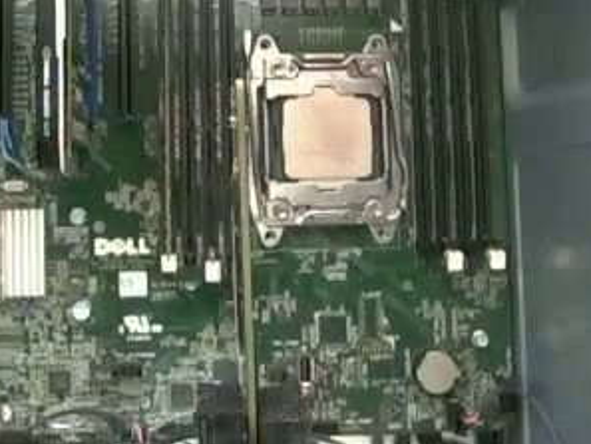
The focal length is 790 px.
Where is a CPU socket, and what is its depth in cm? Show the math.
Location: (329, 160)
Edges: (326, 55), (330, 224)
Size in pixels = √((330 − 326)² + (224 − 55)²) = 169 px
Actual size ≈ 8.3 cm
Distance from the camera = focal length × actual size / size in pixels = 790 × 8.3 / 169 = 38.8 cm
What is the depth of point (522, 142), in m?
0.379
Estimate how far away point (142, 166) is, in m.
0.386
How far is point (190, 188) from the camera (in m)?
0.384
